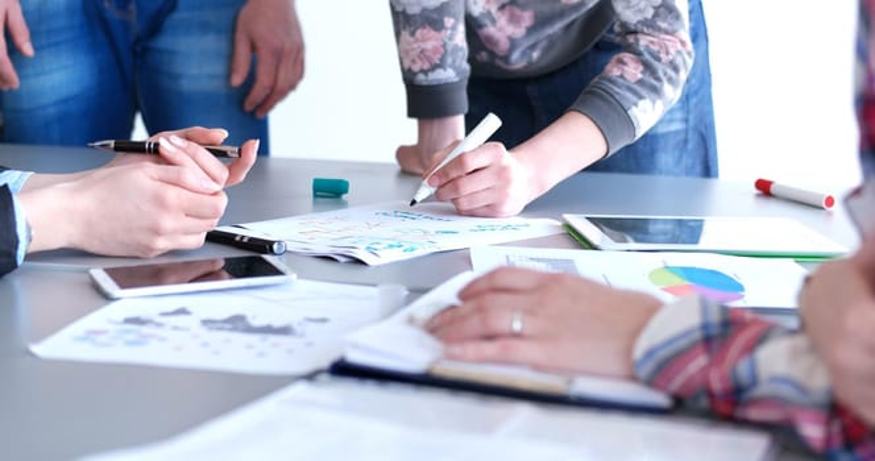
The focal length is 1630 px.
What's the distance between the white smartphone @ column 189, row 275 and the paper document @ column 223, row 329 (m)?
0.12 m

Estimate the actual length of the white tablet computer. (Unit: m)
0.24 m

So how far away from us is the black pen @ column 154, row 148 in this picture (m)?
1.46 m

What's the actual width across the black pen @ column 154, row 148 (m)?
0.01 m

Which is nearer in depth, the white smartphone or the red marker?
The white smartphone

